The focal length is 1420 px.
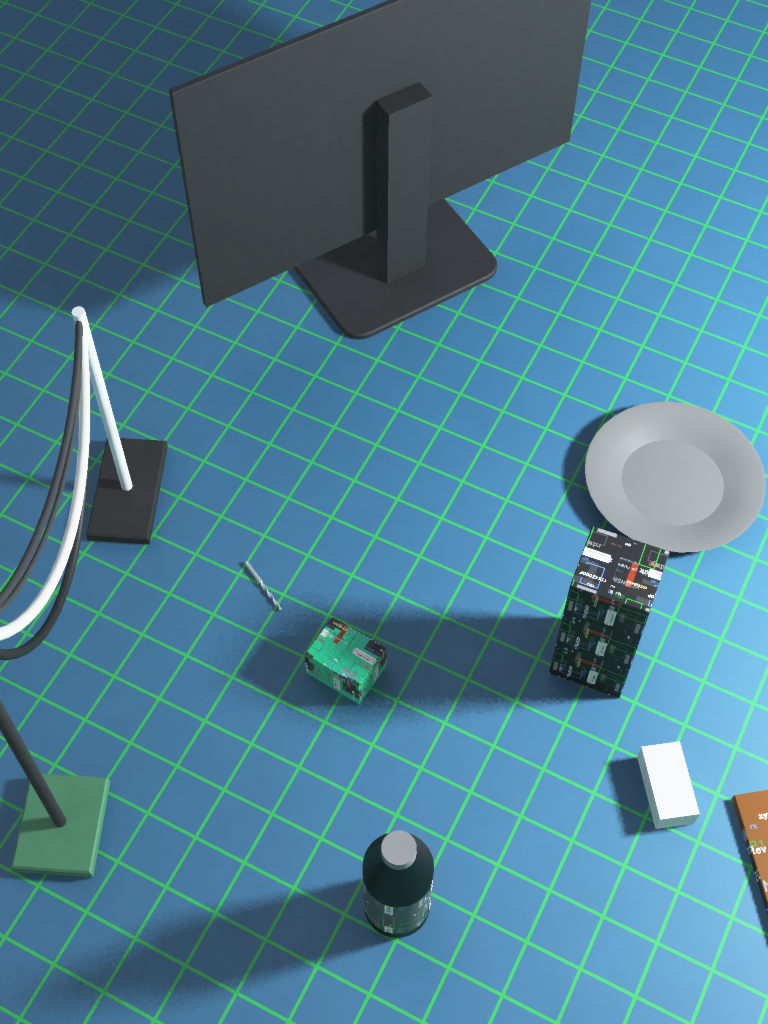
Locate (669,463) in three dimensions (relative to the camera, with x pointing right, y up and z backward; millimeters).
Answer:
(322, 55, -1600)

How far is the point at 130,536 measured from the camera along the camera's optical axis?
5.037 ft

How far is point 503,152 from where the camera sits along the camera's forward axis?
170.4 cm

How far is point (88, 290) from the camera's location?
5.694 feet

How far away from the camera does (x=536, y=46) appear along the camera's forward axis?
1.590 m

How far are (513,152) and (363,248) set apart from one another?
0.216m

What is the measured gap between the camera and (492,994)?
51.09 inches

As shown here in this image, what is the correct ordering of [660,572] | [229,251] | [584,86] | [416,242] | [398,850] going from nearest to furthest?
1. [398,850]
2. [660,572]
3. [229,251]
4. [416,242]
5. [584,86]

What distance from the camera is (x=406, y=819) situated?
4.542 feet

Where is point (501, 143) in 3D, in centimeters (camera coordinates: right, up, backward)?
(14.0, 43.9, -168.9)

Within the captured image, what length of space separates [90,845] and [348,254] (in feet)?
2.589

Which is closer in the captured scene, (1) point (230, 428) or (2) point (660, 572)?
(2) point (660, 572)

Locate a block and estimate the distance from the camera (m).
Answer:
(668, 785), 1.375 m

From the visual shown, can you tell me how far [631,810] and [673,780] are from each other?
0.169 feet

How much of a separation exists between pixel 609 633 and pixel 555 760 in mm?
155

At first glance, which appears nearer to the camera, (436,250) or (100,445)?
(100,445)

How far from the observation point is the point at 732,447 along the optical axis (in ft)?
5.252

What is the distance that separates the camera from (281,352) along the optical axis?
5.533 ft
